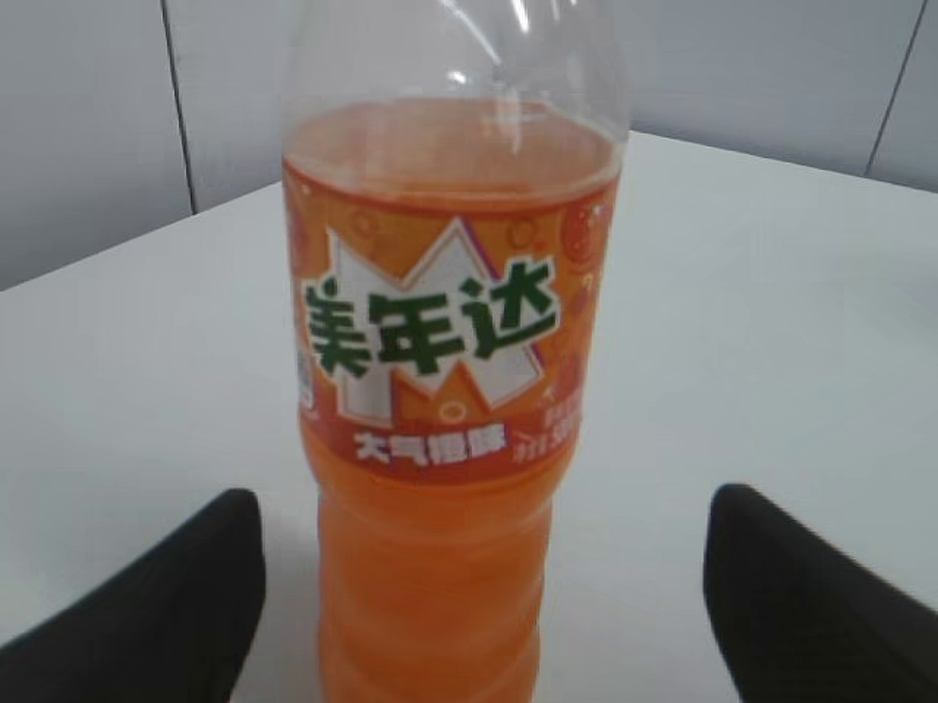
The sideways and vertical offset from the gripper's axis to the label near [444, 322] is 0.7 cm to the left and 3.5 cm up.
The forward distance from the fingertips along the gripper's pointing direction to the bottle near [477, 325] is 1.1 cm.
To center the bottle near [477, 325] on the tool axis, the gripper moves 0.1 cm to the left and 3.4 cm up.
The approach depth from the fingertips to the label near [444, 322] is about 1.0 cm.
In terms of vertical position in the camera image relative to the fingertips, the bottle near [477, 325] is further up.
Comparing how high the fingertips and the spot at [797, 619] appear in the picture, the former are higher.
